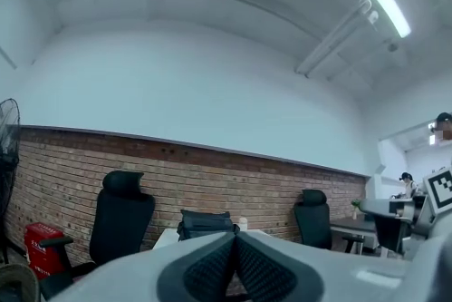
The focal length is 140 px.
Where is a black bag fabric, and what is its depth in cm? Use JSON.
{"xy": [195, 225], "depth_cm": 69.4}
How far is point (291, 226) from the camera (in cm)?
130.6
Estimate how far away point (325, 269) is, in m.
0.050
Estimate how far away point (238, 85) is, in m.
1.210
